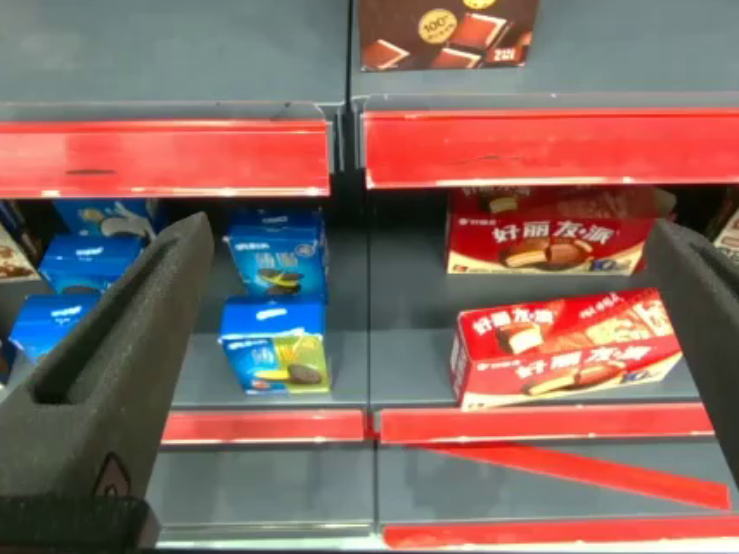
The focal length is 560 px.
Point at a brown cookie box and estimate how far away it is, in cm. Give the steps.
Position in the image: (450, 4)
Edge pixels: (357, 6), (539, 6)
Apparent size = 539 − 357 = 182 px
Physical size ≈ 9.7 cm
Distance from the camera = focal length × physical size ÷ apparent size = 560 × 9.7 ÷ 182 = 29.8 cm
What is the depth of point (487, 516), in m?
0.879
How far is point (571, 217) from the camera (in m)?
0.650
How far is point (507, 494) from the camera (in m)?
0.896
